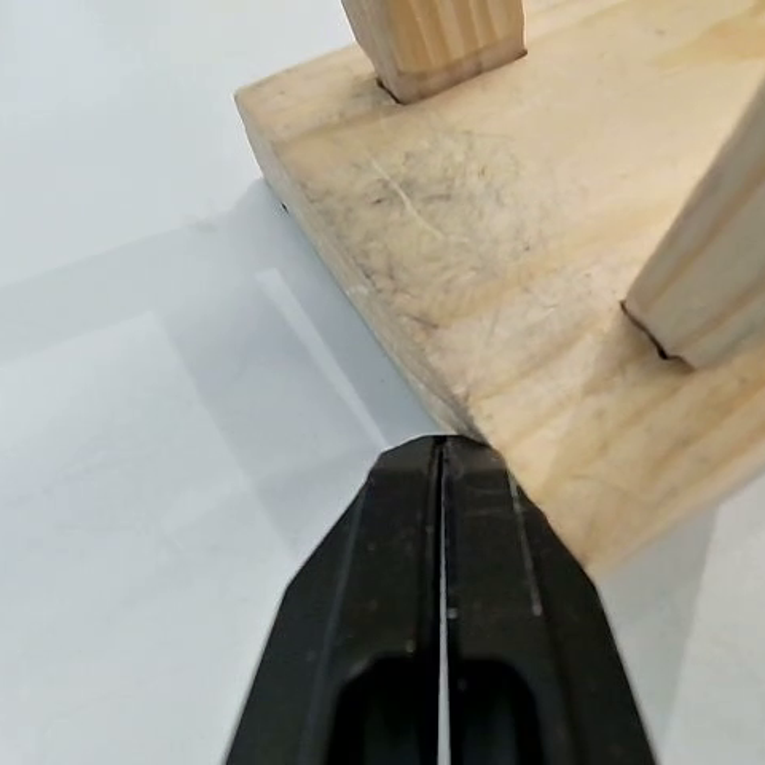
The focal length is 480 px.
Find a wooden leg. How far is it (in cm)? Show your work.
Pixel: (427, 47)
Edge pixels: (365, 51), (523, 51)
Apparent span = 523 - 365 = 158 px
True span ≈ 4.2 cm
Distance = focal length · true span / apparent span = 480 · 4.2 / 158 = 12.8 cm
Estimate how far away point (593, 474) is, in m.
0.085
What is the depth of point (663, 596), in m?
0.108
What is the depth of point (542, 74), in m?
0.129
